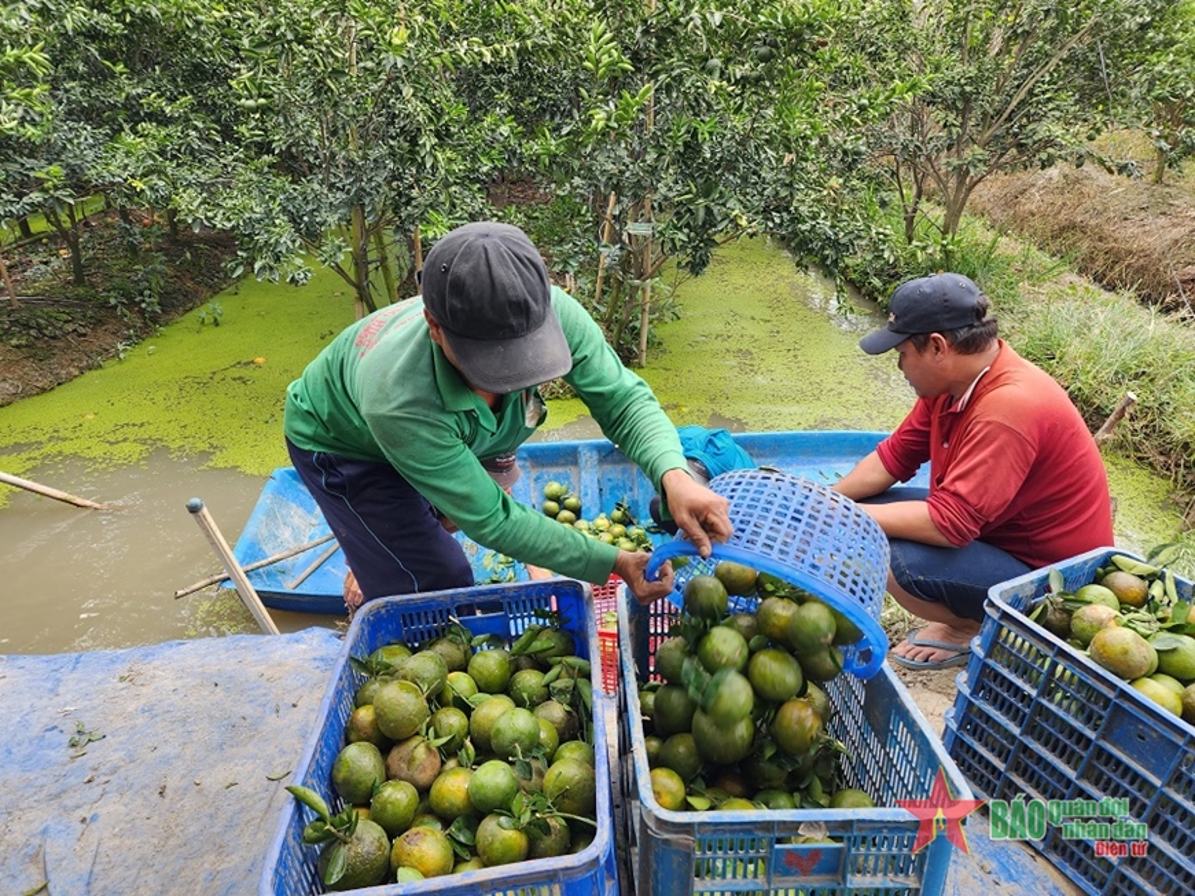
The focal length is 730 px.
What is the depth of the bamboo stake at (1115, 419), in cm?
332.1
